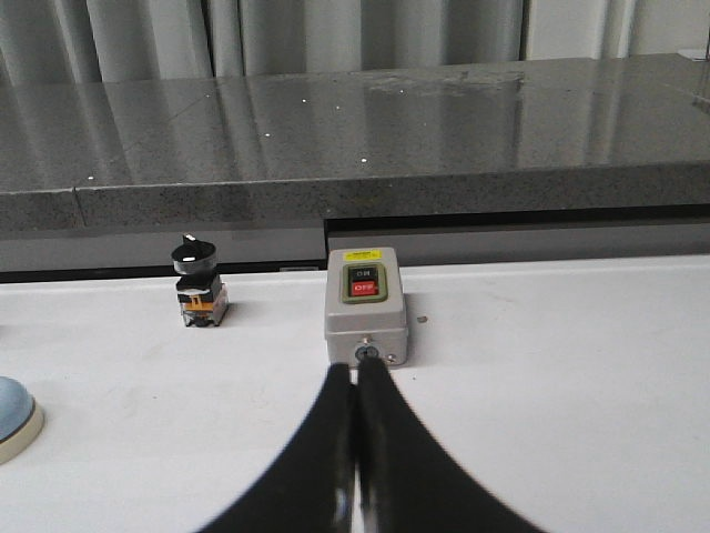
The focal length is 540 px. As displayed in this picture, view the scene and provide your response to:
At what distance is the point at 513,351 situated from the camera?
0.41m

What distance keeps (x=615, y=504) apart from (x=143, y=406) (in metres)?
0.30

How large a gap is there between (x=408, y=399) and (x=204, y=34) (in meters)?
0.90

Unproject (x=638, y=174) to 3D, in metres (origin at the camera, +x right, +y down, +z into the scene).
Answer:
(0.247, -0.068, 0.474)

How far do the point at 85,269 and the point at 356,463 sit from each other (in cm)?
53.5

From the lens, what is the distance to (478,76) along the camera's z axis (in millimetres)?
911

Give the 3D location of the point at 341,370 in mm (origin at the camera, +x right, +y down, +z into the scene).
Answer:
(-2, 23, 108)

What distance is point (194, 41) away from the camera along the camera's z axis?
40.33 inches

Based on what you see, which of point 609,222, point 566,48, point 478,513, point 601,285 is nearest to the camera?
point 478,513

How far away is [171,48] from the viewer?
104.0 cm

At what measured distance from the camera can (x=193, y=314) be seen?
456 millimetres

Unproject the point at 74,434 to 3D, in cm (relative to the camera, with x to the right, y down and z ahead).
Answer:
(-18.0, 11.7, 35.8)

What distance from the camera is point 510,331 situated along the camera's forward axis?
0.43 m

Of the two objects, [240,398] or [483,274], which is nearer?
[240,398]

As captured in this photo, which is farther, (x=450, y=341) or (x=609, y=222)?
(x=609, y=222)

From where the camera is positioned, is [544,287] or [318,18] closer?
[544,287]

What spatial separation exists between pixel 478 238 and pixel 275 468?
18.50 inches

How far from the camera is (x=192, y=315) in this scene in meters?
0.46

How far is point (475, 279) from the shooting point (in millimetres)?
504

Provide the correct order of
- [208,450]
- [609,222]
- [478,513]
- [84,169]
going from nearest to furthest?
1. [478,513]
2. [208,450]
3. [609,222]
4. [84,169]

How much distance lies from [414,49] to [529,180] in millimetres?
695

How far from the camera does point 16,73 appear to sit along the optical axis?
3.544 feet

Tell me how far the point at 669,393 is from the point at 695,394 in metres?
0.02
